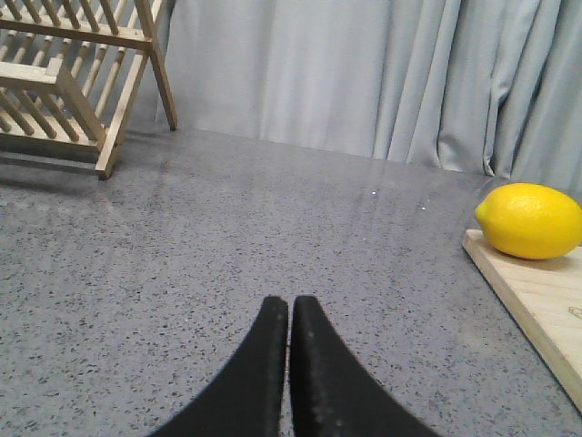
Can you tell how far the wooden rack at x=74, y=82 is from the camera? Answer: 15.5 inches
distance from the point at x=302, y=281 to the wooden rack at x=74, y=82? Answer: 10.3 inches
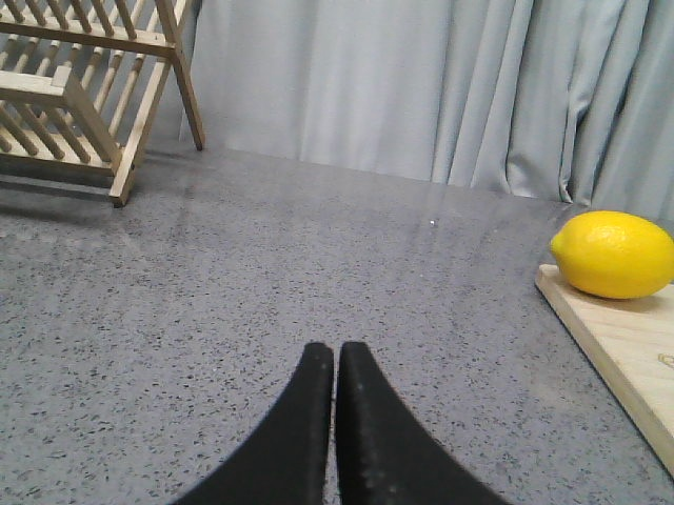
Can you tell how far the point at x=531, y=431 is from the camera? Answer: 10.4 inches
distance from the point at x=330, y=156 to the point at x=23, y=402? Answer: 23.1 inches
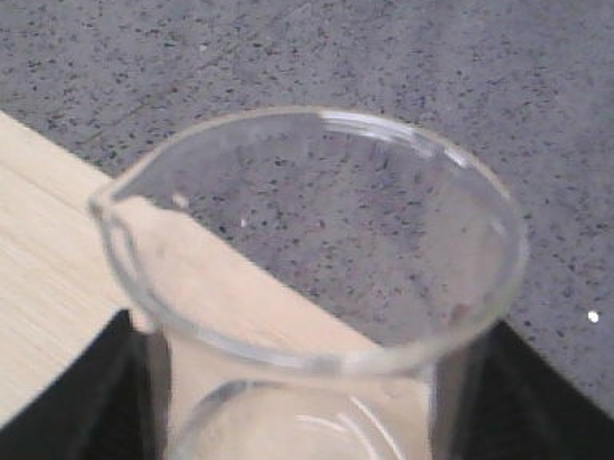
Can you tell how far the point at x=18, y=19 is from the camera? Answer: 12.5 inches
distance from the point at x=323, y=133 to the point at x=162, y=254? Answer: 1.2 inches
